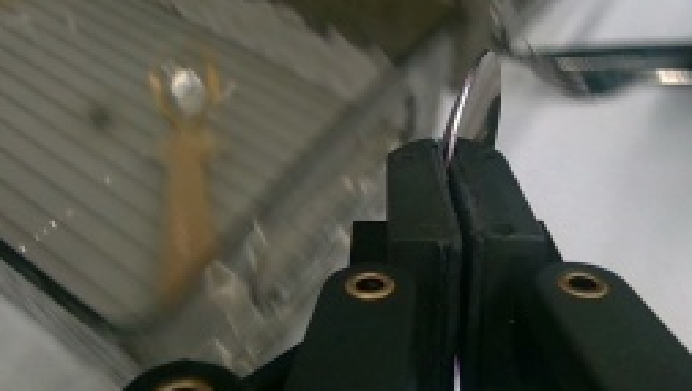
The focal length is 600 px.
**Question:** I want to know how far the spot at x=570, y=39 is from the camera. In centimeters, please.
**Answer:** 31.2 cm.

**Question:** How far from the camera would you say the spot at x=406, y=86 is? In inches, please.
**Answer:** 7.4 in.

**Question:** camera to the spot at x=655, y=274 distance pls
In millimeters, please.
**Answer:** 227 mm.

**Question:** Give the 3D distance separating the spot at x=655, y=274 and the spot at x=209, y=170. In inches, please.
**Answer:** 7.2 in.

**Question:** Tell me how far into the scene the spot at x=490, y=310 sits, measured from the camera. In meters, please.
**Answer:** 0.078 m.

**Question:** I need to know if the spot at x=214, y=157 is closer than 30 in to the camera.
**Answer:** Yep.

